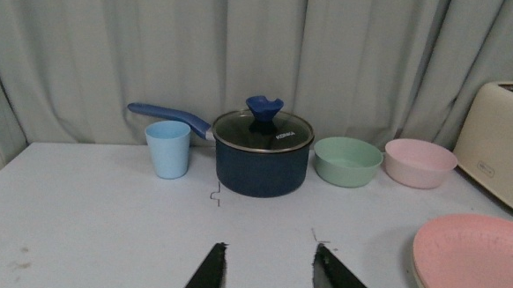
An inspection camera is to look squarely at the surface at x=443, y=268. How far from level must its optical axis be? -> 81 degrees
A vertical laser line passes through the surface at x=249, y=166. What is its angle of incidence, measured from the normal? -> 83 degrees
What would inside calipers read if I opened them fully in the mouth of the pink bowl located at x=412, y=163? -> 0.106 m
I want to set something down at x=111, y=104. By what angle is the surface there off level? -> 78 degrees
